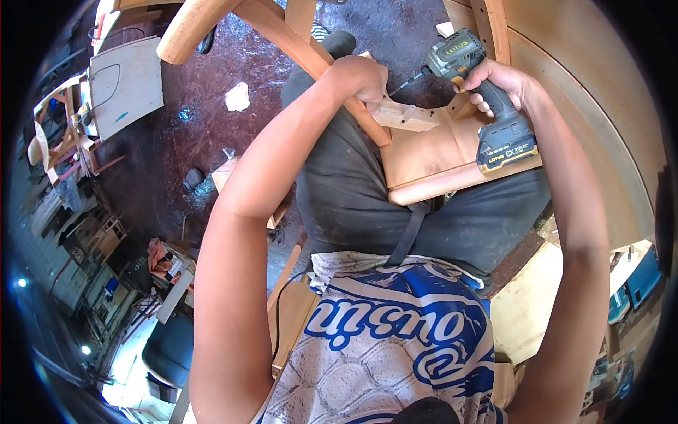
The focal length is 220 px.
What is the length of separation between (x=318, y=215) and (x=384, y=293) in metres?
0.197

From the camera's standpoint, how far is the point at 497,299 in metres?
1.301

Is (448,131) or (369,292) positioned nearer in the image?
(369,292)

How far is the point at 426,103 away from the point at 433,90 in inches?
2.44

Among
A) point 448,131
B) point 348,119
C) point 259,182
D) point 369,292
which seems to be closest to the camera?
point 259,182

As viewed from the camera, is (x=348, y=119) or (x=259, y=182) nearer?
(x=259, y=182)

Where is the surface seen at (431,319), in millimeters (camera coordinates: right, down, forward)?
(103, 111, 215)

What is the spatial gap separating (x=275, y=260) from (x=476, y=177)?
1539mm

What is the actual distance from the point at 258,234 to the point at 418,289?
20.8 centimetres

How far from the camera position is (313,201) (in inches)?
14.77

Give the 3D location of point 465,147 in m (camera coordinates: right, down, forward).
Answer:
(0.239, -0.146, 0.352)

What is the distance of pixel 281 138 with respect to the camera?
8.63 inches

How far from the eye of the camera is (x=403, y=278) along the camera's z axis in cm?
28.2

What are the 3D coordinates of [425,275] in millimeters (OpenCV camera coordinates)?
(118, 74, 283)

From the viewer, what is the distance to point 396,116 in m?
0.369

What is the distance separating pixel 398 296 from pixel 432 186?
0.755 ft

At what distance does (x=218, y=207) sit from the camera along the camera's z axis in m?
0.216

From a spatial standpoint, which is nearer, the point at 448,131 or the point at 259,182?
the point at 259,182

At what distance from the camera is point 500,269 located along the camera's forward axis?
1.123m

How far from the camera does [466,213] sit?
1.194ft

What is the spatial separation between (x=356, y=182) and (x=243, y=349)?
29.3 centimetres

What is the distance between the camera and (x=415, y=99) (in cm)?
66.9

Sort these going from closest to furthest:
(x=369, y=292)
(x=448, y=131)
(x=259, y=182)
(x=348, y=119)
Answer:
(x=259, y=182) < (x=369, y=292) < (x=348, y=119) < (x=448, y=131)
